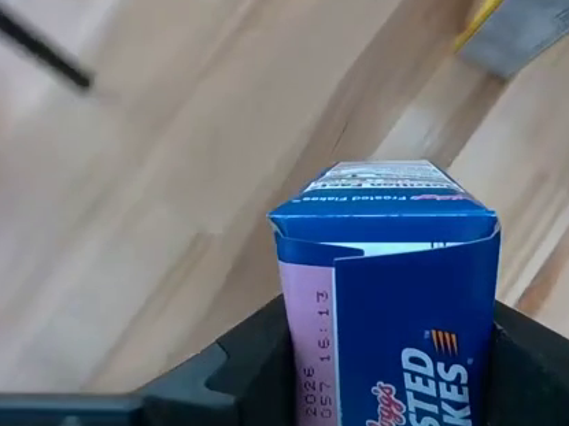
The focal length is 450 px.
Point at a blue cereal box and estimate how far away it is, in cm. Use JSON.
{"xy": [387, 322], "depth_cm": 7.4}
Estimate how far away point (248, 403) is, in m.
0.062
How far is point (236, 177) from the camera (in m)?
0.271
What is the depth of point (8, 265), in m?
0.257
